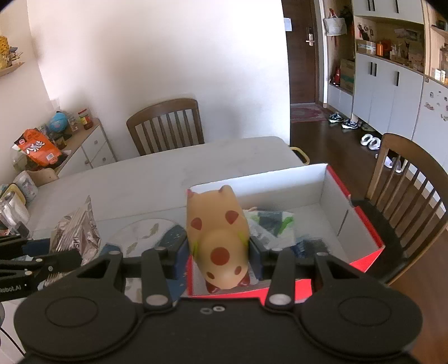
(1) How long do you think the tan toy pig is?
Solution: I make the tan toy pig about 2.7 in.
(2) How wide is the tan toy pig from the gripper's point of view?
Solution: About 1.5 in across.
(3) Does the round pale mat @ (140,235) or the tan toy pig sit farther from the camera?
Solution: The round pale mat is further.
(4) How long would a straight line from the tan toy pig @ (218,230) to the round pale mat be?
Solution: That's roughly 15.4 in.
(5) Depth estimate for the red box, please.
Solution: The red box sits about 9.8 in away.
